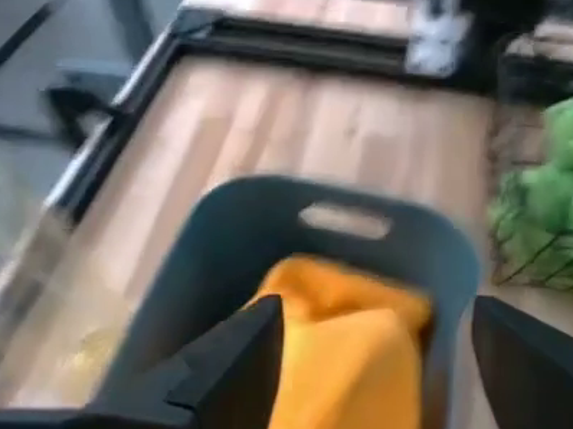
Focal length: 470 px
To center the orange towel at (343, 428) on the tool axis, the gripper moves 0.4 in to the left and 5.1 in down.
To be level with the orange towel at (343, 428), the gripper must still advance 4.3 in.
